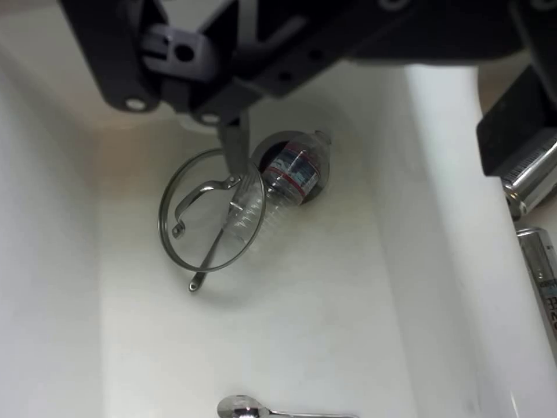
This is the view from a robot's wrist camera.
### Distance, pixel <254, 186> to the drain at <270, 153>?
Around 2.9 cm.

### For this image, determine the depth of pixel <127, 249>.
Around 34.5 cm.

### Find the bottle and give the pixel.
<290, 169>

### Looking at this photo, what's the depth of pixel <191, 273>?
Around 33.4 cm.

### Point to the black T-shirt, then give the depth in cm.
There isn't a black T-shirt in this view.

